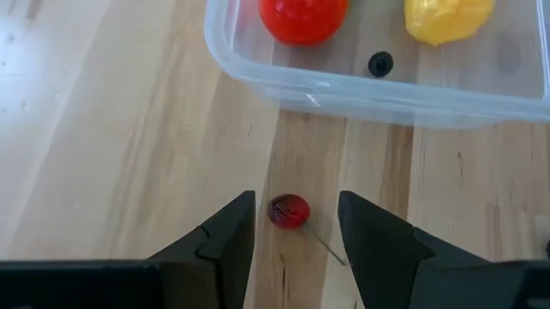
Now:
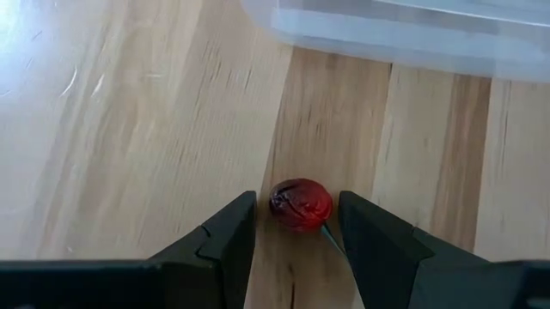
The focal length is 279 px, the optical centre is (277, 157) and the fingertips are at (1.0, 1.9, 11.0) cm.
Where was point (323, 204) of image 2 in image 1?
[303, 209]
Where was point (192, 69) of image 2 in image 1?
[212, 124]
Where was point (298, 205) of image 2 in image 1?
[286, 210]
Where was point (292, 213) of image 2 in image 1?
[282, 216]
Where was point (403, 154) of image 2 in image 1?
[356, 175]
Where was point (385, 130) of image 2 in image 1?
[343, 159]
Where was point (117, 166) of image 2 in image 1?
[162, 189]
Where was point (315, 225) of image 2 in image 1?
[299, 223]
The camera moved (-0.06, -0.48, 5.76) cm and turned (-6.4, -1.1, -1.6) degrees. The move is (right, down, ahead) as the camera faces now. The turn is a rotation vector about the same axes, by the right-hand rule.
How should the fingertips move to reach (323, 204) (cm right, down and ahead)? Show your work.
Match in image 1: (303, 209)
Lens distortion: small
Corrected for the turn = (303, 209) rotated by (6.4, 1.1, 1.6) degrees = (307, 178)
Parallax in y = 178 − 204 = -26 px
Pixels from centre = 178 − 157 = 21 px
Depth = (focal length × move down − pixels from centre × move ahead) ÷ parallax = (279 × (-0.48) − 21 × 5.76) ÷ (-26) = (-133.92 − 120.96) ÷ (-26) = -254.88 ÷ (-26) = 9.8 cm
Right of the camera = (x − centre x) × depth ÷ focal length = (323 − 277) × 9.8 ÷ 279 = 1.6 cm
Down from the camera = (y − centre y) × depth ÷ focal length = (204 − 157) × 9.8 ÷ 279 = 1.7 cm
From the fingertips = (right, down, depth) − fingertips = (1.6, 1.7, 9.8) − (1.0, 1.9, 11.0) = (0.6, -0.2, -1.2) cm
Is that point where the fingertips would close? yes
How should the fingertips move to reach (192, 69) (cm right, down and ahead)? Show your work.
Match in image 1: (212, 124)
Lens distortion: small
Corrected for the turn = (212, 124) rotated by (6.4, 1.1, 1.6) degrees = (218, 90)
Parallax in x = 218 − 192 = 26 px
Pixels from centre = 218 − 277 = -59 px
Depth = (focal length × move right − pixels from centre × move ahead) ÷ parallax = (279 × (-0.06) − (-59) × 5.76) ÷ 26 = (-16.74 − (-339.84)) ÷ 26 = 323.1 ÷ 26 = 12.4 cm
Right of the camera = (x − centre x) × depth ÷ focal length = (192 − 277) × 12.4 ÷ 279 = -3.8 cm
Down from the camera = (y − centre y) × depth ÷ focal length = (69 − 157) × 12.4 ÷ 279 = -3.9 cm
From the fingertips = (right, down, depth) − fingertips = (-3.8, -3.9, 12.4) − (1.0, 1.9, 11.0) = (-4.8, -5.8, 1.4) cm
Is that point where the fingertips would close? no
